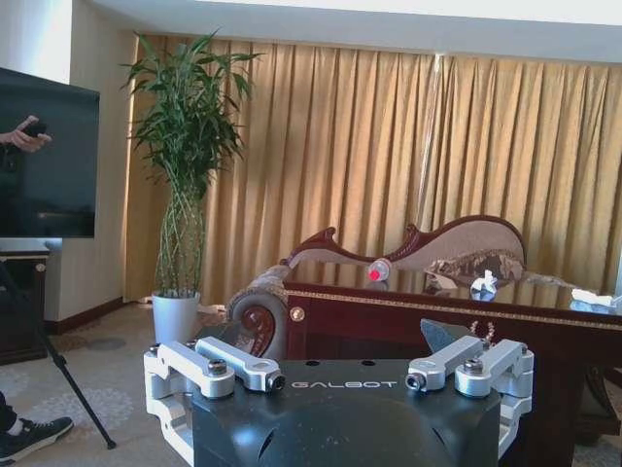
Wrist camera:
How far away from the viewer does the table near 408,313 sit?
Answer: The table near 408,313 has a depth from the camera of 1126 mm.
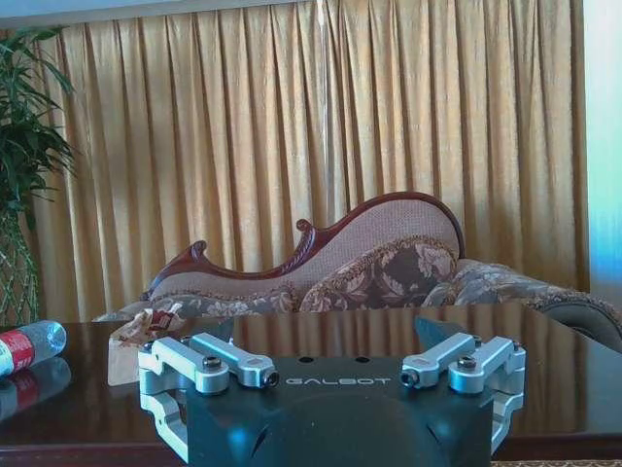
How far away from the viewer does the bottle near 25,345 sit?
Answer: The bottle near 25,345 has a depth from the camera of 581 mm.
